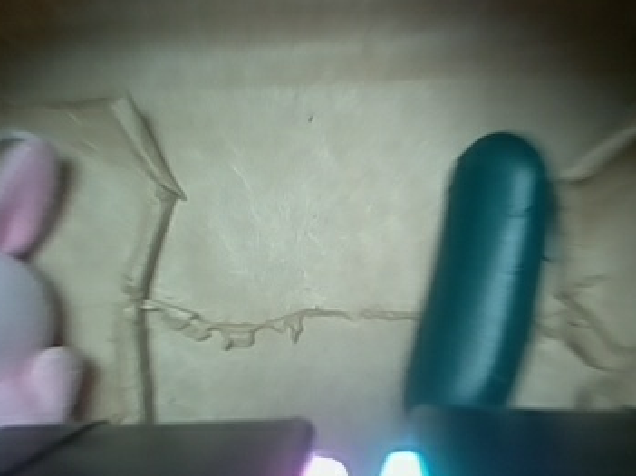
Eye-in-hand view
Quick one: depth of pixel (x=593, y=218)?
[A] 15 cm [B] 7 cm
[A] 15 cm

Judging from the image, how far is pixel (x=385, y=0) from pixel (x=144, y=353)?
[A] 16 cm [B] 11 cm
[B] 11 cm

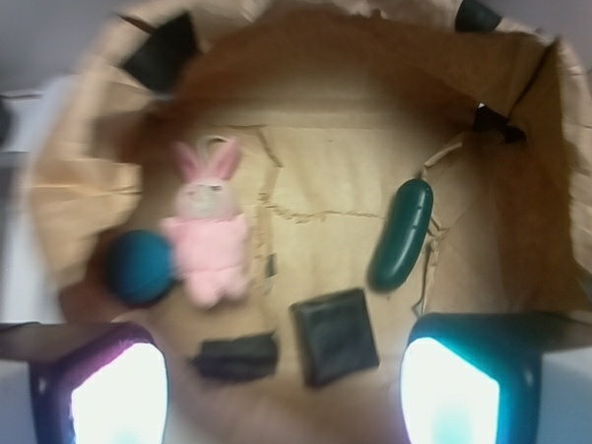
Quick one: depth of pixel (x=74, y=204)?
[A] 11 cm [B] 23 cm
[A] 11 cm

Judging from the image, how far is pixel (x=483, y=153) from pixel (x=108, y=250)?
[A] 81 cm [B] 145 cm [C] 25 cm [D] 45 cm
[C] 25 cm

